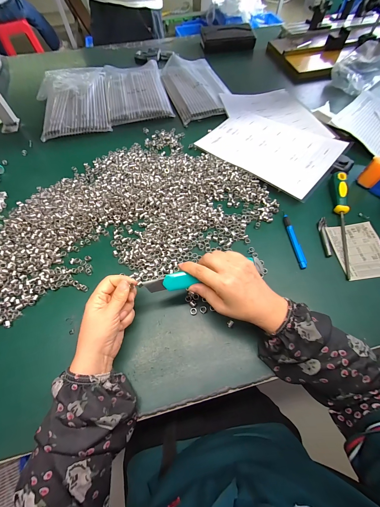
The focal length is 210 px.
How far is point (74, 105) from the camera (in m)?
0.626
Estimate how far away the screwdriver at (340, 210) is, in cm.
40.9
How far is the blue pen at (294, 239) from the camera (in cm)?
40.3
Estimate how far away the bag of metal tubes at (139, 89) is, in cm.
67.7
